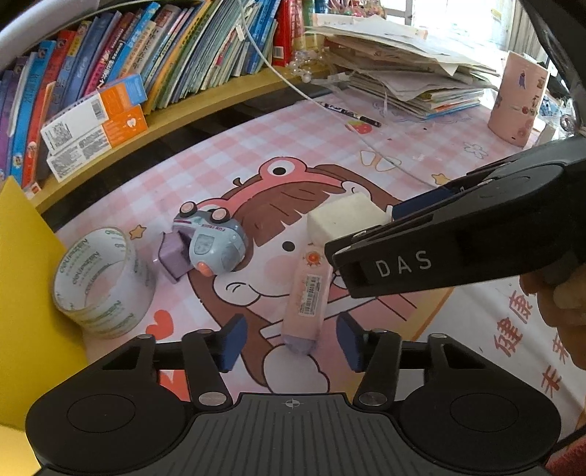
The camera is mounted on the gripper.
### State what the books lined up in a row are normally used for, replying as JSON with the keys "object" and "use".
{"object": "books", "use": "reading"}

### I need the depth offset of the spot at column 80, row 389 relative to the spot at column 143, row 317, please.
about -13.4 cm

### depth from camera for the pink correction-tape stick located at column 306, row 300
about 17.1 cm

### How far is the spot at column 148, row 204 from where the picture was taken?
about 26.4 cm

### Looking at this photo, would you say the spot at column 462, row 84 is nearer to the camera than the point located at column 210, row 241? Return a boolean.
false

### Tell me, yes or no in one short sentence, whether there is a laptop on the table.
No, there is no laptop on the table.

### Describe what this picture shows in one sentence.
A black gripper reaches over a cartoon-patterned tablecloth with a small pink stick, a roll of white tape and a grey-blue plastic object on it, with a row of books and a stack of papers behind.

